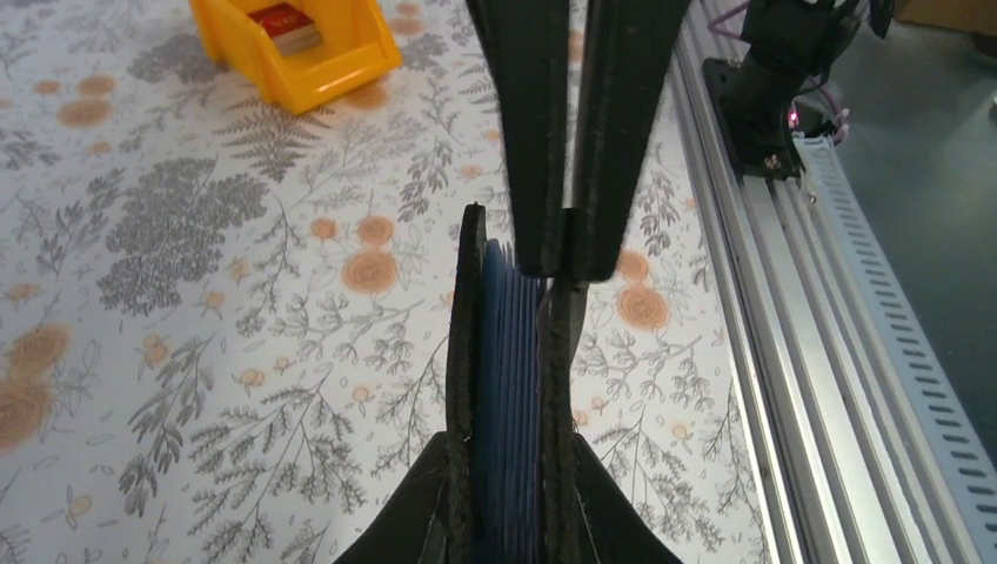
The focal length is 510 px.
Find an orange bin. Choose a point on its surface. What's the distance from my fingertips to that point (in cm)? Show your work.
Where the fingertips would meet: pixel (510, 464), depth: about 9.5 cm
Orange bin: pixel (309, 76), depth: about 43.9 cm
Forward = object depth - fingertip depth = 43.9 - 9.5 = 34.4 cm
Right of the fingertips: about -16.7 cm
Down from the fingertips: about -21.1 cm
Distance = sqrt(forward^2 + right^2 + down^2) = sqrt(34.4^2 + (-16.7)^2 + (-21.1)^2) = 43.7 cm
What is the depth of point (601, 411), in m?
0.327
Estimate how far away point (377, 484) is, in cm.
28.4
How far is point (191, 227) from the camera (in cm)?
37.6
